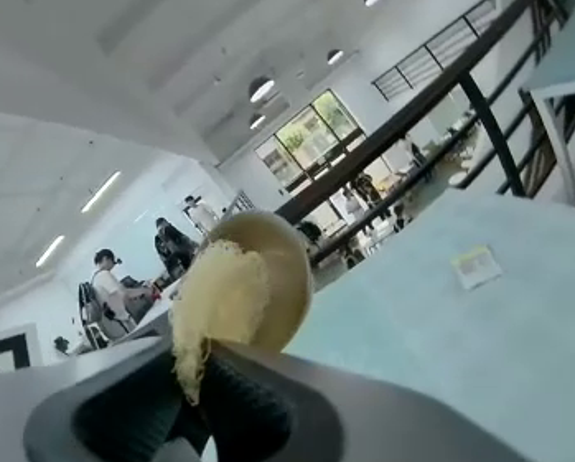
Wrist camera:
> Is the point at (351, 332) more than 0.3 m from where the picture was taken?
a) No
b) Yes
b
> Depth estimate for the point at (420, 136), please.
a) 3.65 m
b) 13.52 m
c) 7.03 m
c
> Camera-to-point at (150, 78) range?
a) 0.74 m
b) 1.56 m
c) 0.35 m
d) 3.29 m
d
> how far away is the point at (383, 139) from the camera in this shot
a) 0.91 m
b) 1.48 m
a
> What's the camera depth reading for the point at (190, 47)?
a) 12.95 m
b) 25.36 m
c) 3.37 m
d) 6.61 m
c
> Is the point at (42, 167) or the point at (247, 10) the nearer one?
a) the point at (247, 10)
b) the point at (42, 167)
b
